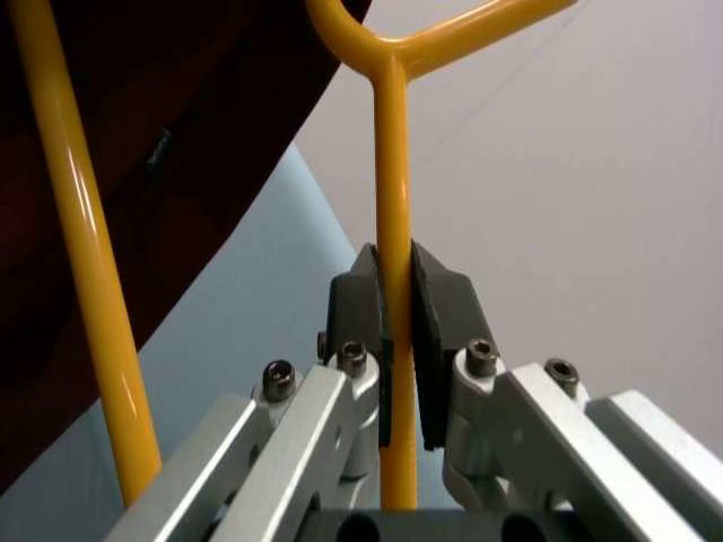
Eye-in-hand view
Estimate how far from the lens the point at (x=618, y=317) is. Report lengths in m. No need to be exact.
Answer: 0.57
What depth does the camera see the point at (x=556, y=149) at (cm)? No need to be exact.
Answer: 61
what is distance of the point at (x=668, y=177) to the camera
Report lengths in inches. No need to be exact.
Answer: 22
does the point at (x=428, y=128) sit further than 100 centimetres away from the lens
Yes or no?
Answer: No
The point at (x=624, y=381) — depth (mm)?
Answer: 559
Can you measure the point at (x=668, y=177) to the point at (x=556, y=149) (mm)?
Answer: 165
